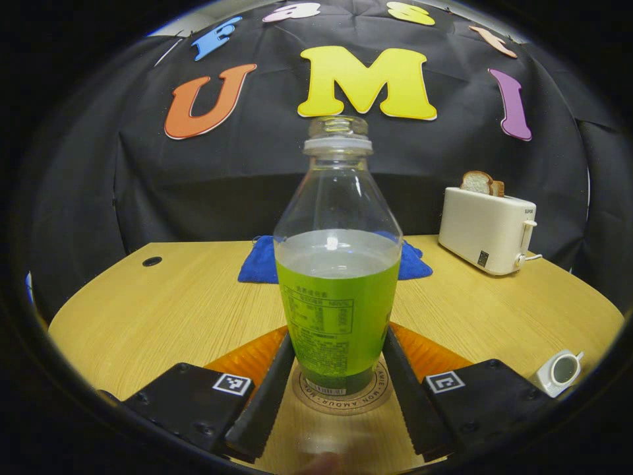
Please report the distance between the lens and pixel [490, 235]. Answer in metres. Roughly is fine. 0.26 metres
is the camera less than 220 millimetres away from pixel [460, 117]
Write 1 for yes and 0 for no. 0
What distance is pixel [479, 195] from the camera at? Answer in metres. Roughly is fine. 0.28 metres
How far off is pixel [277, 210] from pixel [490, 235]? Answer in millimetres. 430 millimetres
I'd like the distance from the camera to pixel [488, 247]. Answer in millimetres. 263 millimetres
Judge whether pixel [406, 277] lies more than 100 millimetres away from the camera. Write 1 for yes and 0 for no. 1
